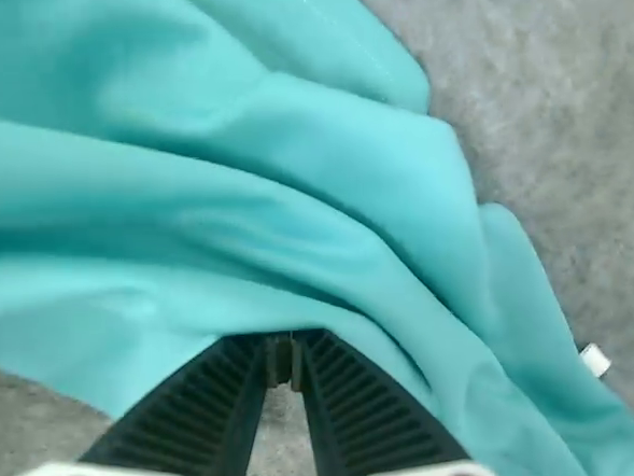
pixel (1, 66)-pixel (510, 111) closer to camera:
pixel (1, 66)
dist the teal shirt @ (239, 148) to pixel (290, 57) (centimetres):
3.1
estimated depth of pixel (338, 108) (centimetres):
13.1
pixel (339, 14) / pixel (338, 108) distance (centimetres):
3.3
estimated depth of the teal shirt @ (239, 148) (centimetres):
13.6
distance from camera to pixel (290, 57) (centimetres):
14.2
camera depth of pixel (308, 92) (centimetres):
12.9
real distance pixel (1, 66) to pixel (308, 92) (centimetres):
8.5
